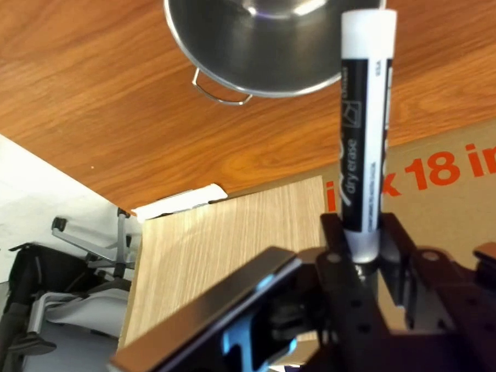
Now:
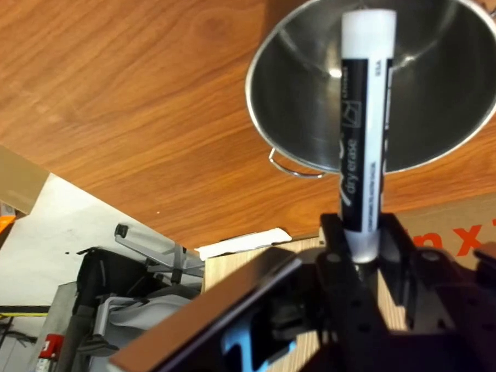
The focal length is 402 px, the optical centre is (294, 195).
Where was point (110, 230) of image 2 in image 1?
[47, 224]
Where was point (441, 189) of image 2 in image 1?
hidden
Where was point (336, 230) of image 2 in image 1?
on the gripper
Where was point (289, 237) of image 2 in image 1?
[225, 194]
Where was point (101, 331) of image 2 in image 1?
[36, 329]
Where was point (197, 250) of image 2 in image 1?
[134, 211]
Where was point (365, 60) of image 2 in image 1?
moved
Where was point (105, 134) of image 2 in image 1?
[34, 74]
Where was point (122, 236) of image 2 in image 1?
[60, 229]
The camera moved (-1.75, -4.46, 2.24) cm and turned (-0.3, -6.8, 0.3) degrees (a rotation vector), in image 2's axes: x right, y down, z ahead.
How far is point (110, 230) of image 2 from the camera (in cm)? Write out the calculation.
In image 1: (47, 224)
Lens distortion: small
With the camera's turn undone = (47, 224) rotated by (0.3, 6.8, -0.3) degrees = (109, 221)
Disparity in y = 221 − 230 = -9 px, too small to triangulate
Depth ≈ 210.9 cm
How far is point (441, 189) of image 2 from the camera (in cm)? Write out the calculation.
In image 1: hidden, so can't triangulate
Depth ≈ 31.4 cm
